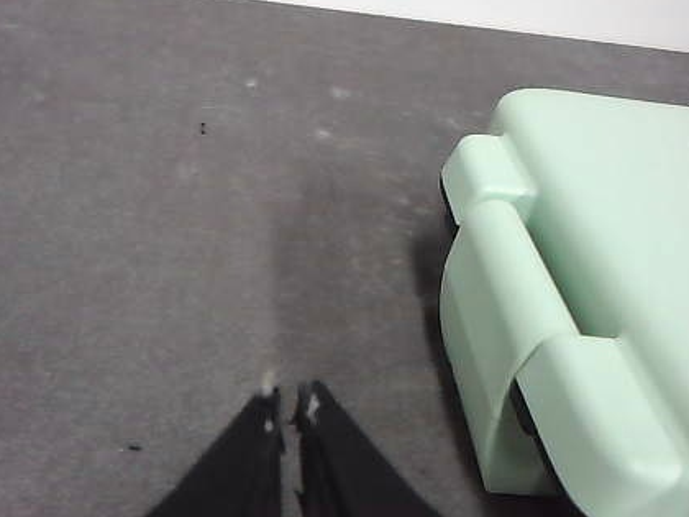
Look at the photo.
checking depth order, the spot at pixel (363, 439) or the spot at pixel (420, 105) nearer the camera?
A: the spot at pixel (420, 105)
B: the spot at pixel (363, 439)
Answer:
B
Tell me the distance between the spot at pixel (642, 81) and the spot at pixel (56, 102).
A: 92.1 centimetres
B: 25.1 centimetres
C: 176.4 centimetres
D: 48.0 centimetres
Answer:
D
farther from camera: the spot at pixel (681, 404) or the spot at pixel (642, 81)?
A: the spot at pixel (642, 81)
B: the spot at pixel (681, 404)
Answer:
A
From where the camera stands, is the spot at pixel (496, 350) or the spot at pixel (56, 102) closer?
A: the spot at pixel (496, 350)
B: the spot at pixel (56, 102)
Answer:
A
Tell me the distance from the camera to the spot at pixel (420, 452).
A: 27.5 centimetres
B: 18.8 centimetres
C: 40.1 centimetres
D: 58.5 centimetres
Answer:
A
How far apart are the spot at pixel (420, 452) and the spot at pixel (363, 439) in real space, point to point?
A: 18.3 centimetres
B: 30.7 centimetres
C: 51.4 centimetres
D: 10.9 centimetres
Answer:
A
